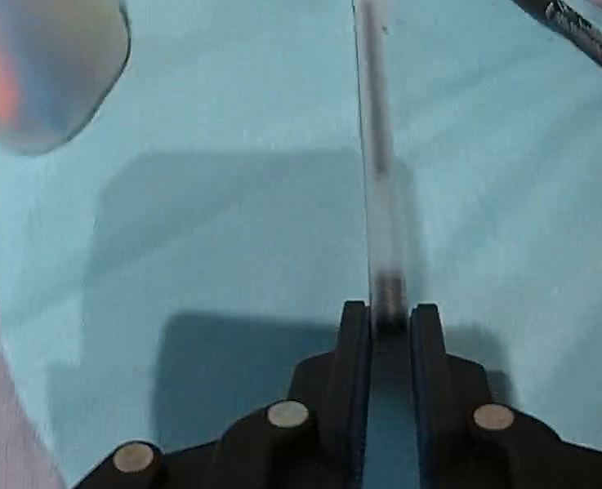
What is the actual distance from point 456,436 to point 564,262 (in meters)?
0.080

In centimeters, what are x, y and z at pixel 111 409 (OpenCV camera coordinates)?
(-5.3, 4.5, 12.5)

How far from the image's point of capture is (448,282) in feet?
0.436

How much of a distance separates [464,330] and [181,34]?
141mm

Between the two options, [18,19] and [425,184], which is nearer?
[18,19]

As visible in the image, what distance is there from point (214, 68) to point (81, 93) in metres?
0.047

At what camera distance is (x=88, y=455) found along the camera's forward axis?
0.395 feet

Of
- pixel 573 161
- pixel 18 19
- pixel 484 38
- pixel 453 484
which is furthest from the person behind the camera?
pixel 484 38

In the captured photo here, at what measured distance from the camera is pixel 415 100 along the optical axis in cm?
15.5

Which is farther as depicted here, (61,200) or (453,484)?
(61,200)

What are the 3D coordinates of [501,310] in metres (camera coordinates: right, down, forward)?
(0.054, 0.019, 0.129)

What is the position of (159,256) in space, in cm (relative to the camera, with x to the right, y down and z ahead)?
(-4.1, 0.4, 14.0)

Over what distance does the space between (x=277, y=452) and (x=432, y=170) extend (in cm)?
9.9

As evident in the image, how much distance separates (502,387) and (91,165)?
0.141m

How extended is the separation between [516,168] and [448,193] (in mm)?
25

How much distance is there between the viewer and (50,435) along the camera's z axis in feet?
0.402

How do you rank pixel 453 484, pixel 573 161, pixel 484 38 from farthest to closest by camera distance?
pixel 484 38, pixel 573 161, pixel 453 484

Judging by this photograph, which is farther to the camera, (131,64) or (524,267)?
(131,64)

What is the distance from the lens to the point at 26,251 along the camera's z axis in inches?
5.65

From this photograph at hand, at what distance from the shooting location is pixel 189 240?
14.2 centimetres

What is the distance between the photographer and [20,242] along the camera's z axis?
14.5 cm

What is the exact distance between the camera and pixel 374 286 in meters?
0.133

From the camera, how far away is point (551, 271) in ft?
0.432
